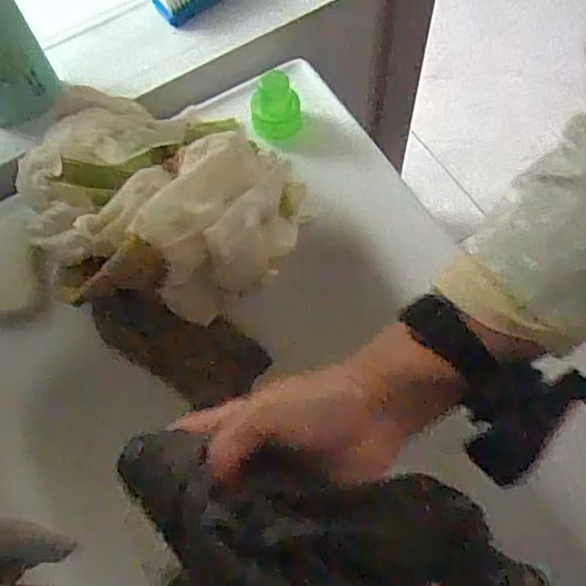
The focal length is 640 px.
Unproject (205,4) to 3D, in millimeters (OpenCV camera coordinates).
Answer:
(-82, -272, 594)

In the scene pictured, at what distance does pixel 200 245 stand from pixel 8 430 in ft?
0.715

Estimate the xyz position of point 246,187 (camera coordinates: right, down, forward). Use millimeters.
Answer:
(-34, -79, 470)

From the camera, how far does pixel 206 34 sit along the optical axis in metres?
0.591

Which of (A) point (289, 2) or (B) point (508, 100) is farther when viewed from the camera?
(B) point (508, 100)

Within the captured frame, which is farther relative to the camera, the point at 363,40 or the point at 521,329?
the point at 363,40

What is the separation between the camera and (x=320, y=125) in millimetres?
562

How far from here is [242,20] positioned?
1.953 feet

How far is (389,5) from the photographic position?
0.700m

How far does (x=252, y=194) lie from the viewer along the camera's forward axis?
467 mm

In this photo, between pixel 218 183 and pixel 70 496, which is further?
pixel 70 496

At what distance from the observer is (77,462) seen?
521 millimetres

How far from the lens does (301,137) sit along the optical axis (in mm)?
557

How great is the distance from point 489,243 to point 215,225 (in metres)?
0.191

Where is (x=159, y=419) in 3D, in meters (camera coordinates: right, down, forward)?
(-0.111, 0.104, 0.547)

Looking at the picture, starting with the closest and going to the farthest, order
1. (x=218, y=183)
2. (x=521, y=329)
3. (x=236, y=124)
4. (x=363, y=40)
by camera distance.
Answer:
(x=521, y=329), (x=218, y=183), (x=236, y=124), (x=363, y=40)

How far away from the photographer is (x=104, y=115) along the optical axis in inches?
19.94

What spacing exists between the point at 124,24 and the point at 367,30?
274 millimetres

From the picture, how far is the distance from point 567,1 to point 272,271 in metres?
1.561

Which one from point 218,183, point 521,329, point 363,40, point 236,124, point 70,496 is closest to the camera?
point 521,329

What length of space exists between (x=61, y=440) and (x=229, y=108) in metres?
0.313

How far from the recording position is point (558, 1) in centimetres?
162.8

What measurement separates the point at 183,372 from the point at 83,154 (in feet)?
0.644
